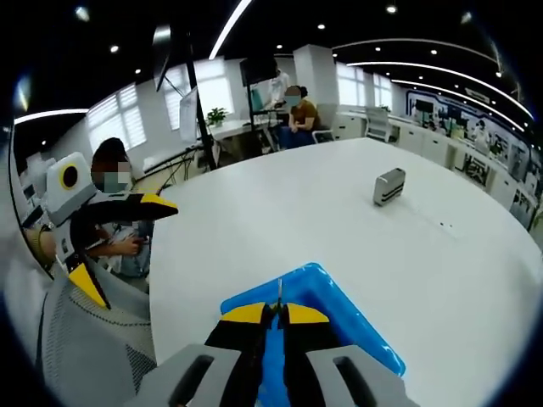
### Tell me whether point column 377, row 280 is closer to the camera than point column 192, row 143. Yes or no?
Yes

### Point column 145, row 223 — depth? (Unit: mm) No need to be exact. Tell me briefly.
756 millimetres or so.

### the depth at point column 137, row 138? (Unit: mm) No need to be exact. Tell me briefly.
2794 millimetres from the camera.

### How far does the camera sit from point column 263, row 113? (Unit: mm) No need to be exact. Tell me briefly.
Looks like 1598 millimetres.

